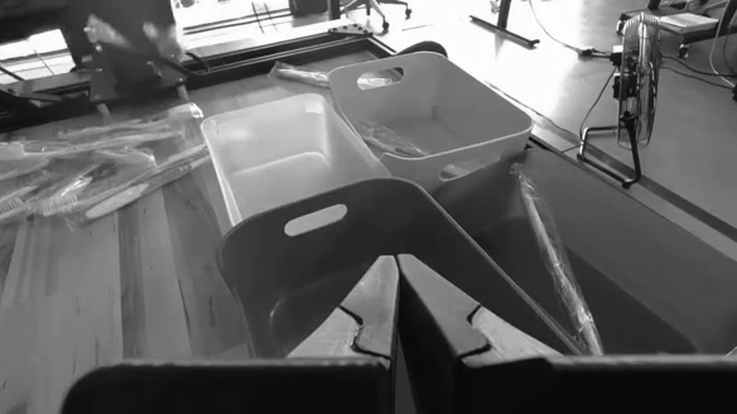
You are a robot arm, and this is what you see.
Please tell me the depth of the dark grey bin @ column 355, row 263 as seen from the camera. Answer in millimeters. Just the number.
324

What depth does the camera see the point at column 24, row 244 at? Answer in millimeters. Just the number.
366

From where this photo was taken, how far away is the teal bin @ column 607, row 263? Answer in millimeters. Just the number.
314

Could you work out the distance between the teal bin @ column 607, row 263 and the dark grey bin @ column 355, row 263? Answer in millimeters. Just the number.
194

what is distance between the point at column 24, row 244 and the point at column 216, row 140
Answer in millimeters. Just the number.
195

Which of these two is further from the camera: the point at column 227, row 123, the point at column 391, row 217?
point at column 227, row 123

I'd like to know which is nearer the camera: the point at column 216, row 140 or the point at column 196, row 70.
point at column 216, row 140

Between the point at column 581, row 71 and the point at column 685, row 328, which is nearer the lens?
point at column 685, row 328

